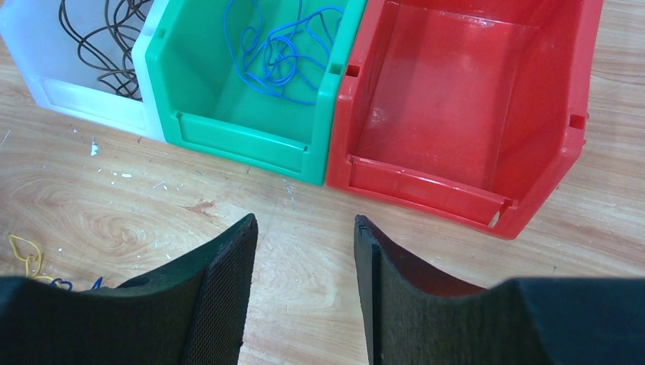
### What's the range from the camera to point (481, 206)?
about 189 mm

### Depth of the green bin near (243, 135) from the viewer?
about 216 mm

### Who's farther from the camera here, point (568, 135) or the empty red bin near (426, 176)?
the empty red bin near (426, 176)

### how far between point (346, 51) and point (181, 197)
about 170 mm

